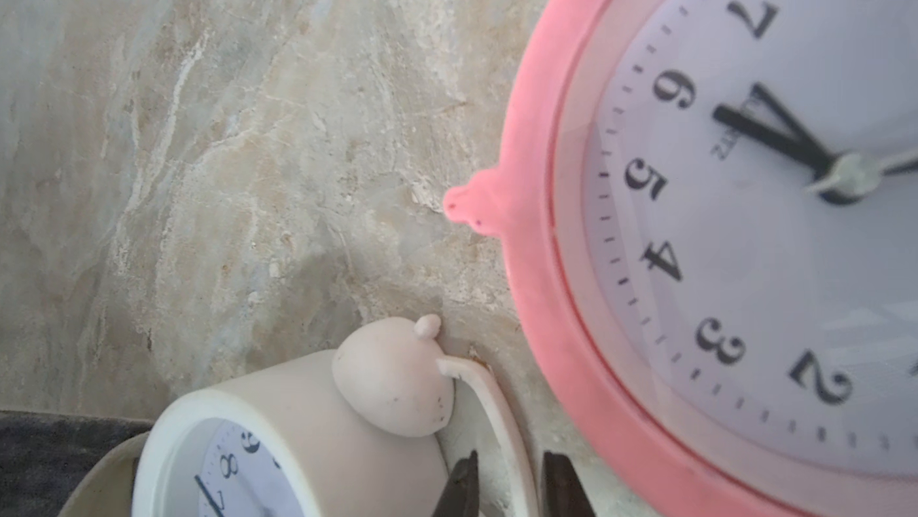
how much distance between gripper fingers and the pink clock at [855, 216]
Tell me briefly.
Answer: About 78 mm.
From fingertips to the white alarm clock at [243, 488], what's the distance? Tell me briefly.
Answer: Roughly 85 mm.
